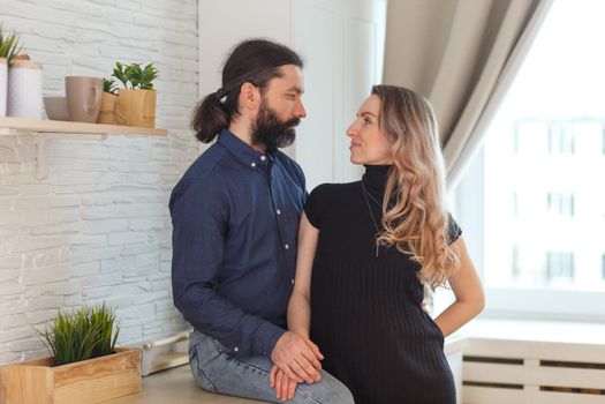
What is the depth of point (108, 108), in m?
2.520
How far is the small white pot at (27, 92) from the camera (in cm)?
224.2
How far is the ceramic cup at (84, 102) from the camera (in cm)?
239.8
